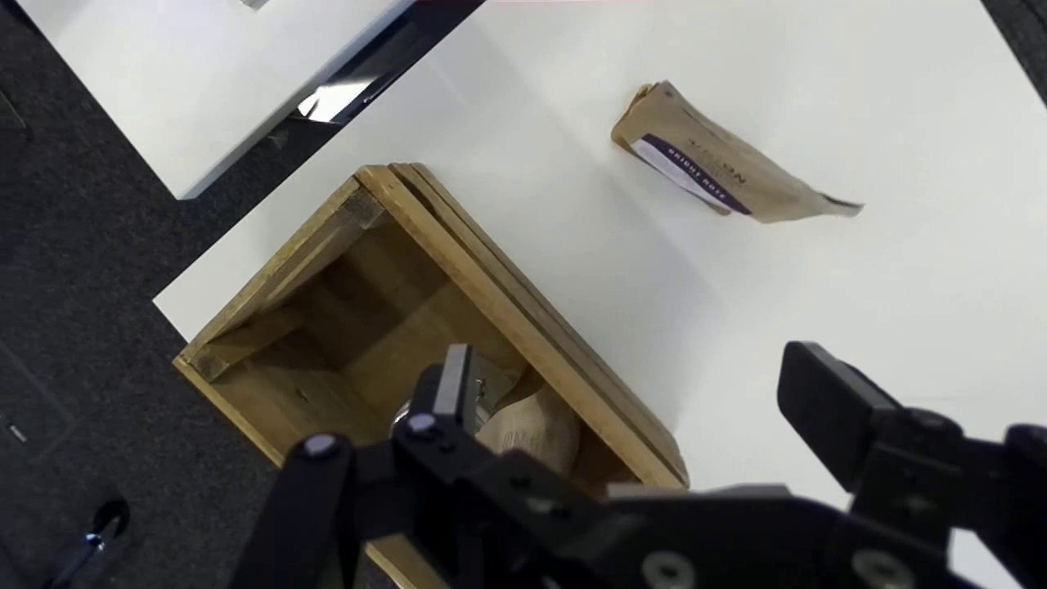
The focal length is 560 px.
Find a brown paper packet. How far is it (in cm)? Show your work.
Pixel: (663, 132)
Edges: (629, 106), (804, 217)
Apparent size = √((804 - 629)² + (217 - 106)²) = 207 px
Actual size ≈ 13.1 cm
Depth = focal length · actual size / apparent size = 560 · 13.1 / 207 = 35.4 cm
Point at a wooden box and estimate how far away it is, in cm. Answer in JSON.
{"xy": [390, 283], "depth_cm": 53.6}
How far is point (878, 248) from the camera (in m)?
0.48
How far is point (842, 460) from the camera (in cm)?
12.9
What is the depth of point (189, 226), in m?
1.38
